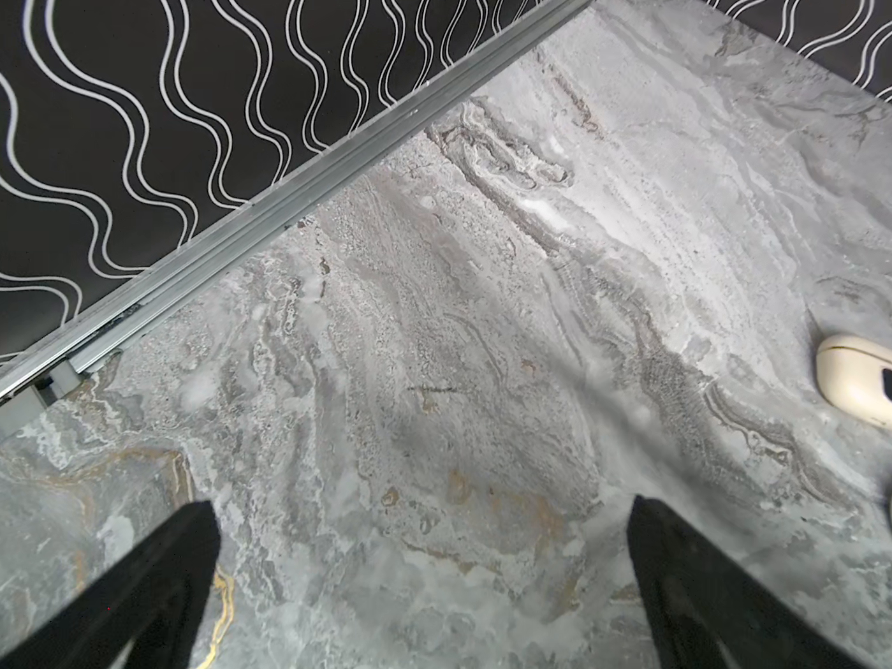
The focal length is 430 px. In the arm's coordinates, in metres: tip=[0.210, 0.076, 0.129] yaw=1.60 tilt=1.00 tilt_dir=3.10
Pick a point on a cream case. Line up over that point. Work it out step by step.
Cream case: at (874, 381)
Where the gripper would land: (396, 543)
Gap right in the image ≈ 0.262 m
Gap up in the image ≈ 0.069 m
Image right, in the arm's axes = (cos(yaw), sin(yaw)) = (cos(1.60), sin(1.60)) = (-0.029, 1.000)
Image up, in the arm's axes = (-sin(yaw), cos(yaw)) = (-1.000, -0.029)
Move = gap right × image right + gap up × image up = 0.262 × (-0.029, 1.000) + 0.069 × (-1.000, -0.029) = (-0.077, 0.260) m
Goal = tip + move = (0.210, 0.076) + (-0.077, 0.260) = (0.133, 0.336) m
Distance to move = √((-0.077)² + 0.260²) = 0.271 m
Lined up already (within 0.02 m)? 0.271 ≥ 0.02, so no
